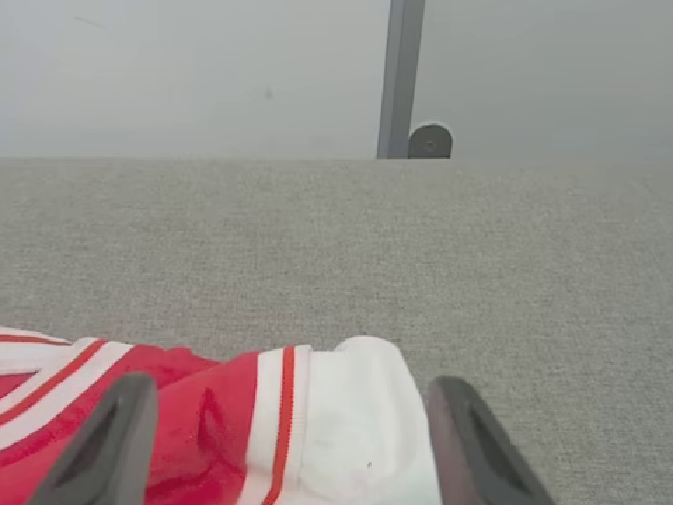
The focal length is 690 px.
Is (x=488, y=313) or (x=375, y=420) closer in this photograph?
(x=375, y=420)

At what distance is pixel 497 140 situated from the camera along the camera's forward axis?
716mm

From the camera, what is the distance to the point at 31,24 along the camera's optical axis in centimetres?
55.5

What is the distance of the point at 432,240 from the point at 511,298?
0.170 ft

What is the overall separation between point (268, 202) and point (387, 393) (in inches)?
7.63

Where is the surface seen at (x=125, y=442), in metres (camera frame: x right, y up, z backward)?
(-0.028, -0.025, -0.087)

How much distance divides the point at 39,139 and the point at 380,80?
302mm

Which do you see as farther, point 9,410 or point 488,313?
point 488,313

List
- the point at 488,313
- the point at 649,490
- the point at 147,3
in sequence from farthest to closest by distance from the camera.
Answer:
the point at 147,3, the point at 488,313, the point at 649,490

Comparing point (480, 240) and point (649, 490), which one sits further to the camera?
point (480, 240)

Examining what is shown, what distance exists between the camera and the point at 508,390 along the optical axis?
266mm

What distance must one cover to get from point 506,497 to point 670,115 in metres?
0.715

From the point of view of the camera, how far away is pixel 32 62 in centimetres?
57.2

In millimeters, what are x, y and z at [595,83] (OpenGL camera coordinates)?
(241, 157, -687)

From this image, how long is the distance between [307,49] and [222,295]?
34.0cm

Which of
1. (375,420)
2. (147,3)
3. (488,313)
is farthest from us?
(147,3)

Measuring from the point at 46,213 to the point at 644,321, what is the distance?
0.292 m

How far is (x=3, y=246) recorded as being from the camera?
0.323 meters

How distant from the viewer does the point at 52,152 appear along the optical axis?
61.5cm

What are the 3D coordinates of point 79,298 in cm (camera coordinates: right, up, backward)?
(-11.2, -1.9, -29.2)

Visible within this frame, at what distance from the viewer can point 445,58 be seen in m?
0.663

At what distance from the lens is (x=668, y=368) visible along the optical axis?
0.286m

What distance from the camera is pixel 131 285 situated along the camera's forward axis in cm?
30.1
